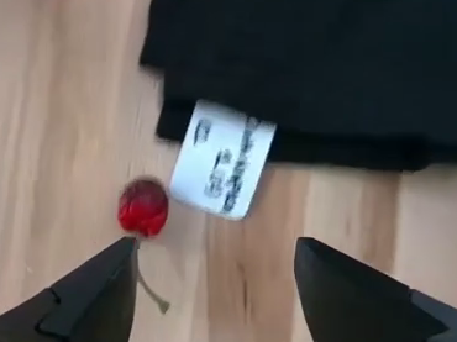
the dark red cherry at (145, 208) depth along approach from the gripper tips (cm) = 5
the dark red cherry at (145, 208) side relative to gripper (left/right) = left
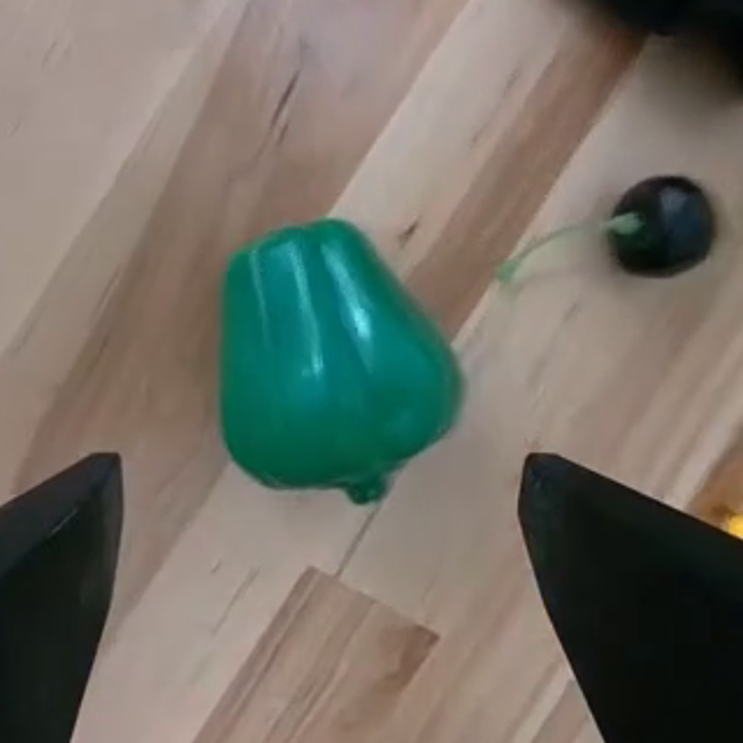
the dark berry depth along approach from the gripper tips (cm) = 8
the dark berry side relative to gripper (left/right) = right
